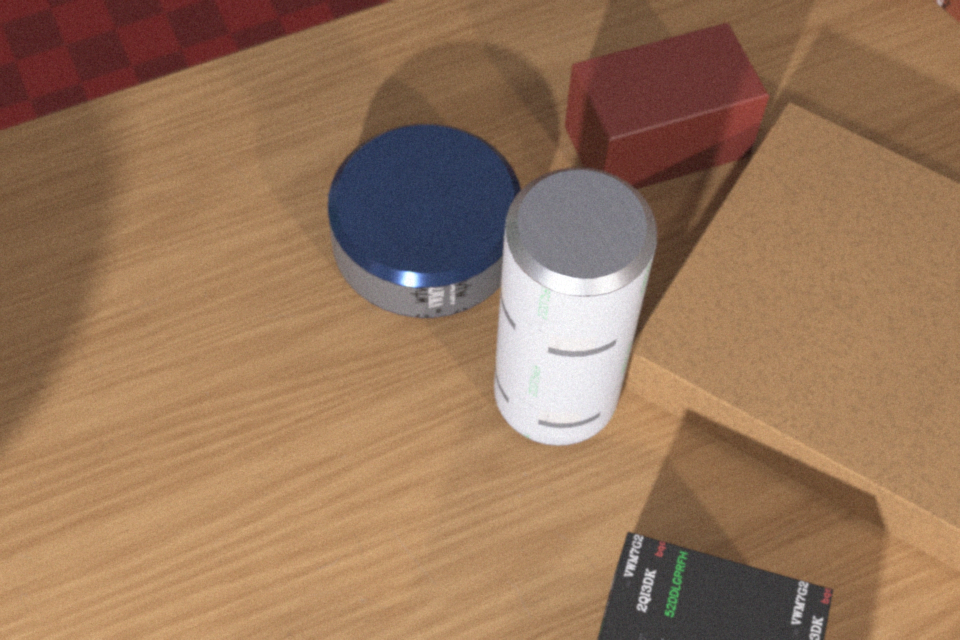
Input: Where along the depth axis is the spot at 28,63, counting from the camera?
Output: 64.7 inches
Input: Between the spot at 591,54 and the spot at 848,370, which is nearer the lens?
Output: the spot at 848,370
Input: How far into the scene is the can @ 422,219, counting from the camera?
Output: 24.4 inches
